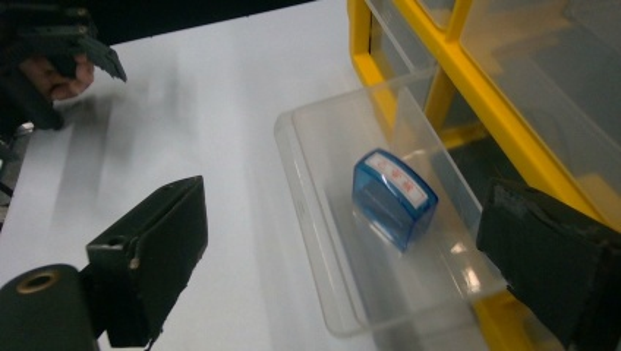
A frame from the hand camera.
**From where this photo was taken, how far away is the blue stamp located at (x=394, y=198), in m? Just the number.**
0.167

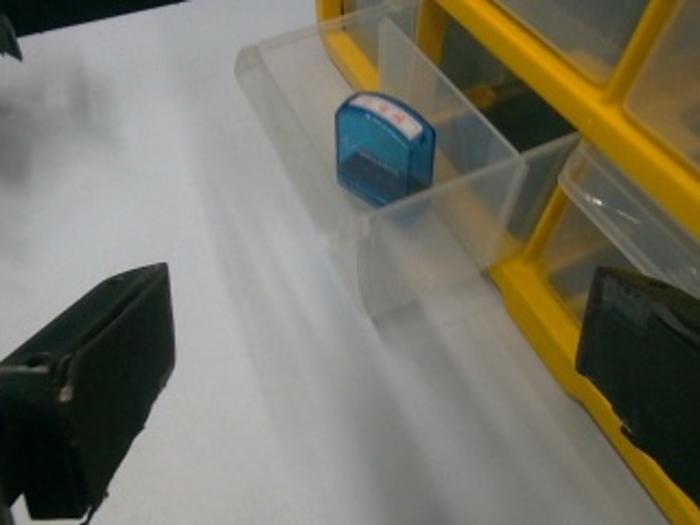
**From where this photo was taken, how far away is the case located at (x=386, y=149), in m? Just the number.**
0.222

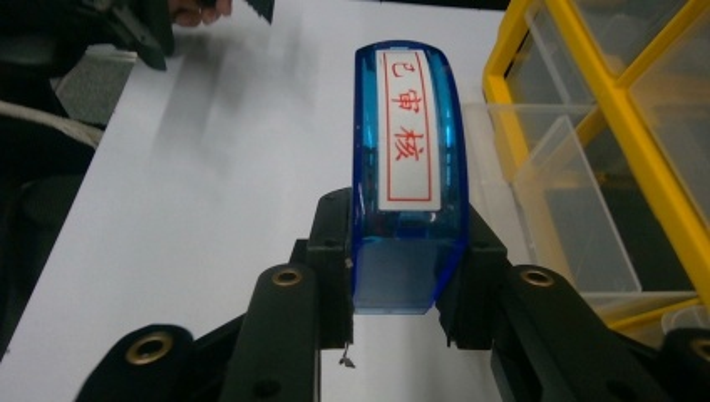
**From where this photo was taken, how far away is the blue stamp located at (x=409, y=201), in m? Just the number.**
0.069

